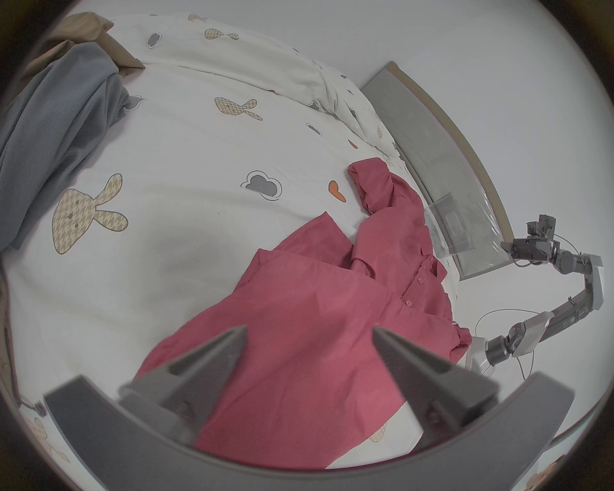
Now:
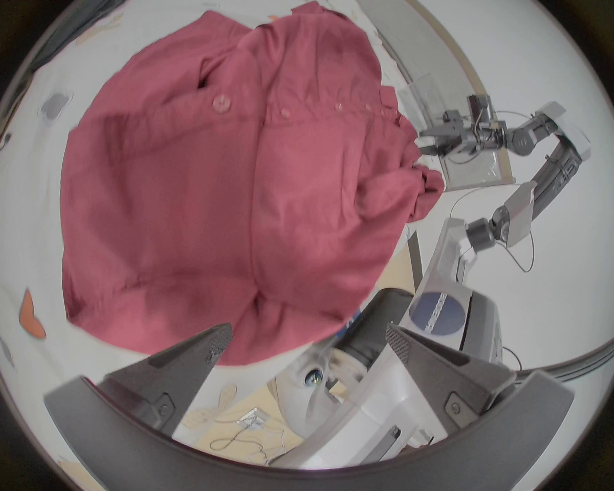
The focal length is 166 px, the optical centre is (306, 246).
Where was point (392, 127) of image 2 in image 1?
[431, 289]
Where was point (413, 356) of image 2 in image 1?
on the gripper
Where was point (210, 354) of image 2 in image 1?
on the gripper
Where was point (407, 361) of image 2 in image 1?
on the gripper
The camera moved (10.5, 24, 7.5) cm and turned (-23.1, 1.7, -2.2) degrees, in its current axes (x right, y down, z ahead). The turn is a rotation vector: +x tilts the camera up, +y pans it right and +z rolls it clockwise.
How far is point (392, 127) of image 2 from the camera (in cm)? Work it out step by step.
Match in image 1: (431, 289)
Lens distortion: too large to triangulate
Estimated depth: about 29.7 cm
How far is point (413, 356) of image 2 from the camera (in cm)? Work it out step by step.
Match in image 1: it moves with the camera, so can't triangulate
Estimated depth: about 6.1 cm
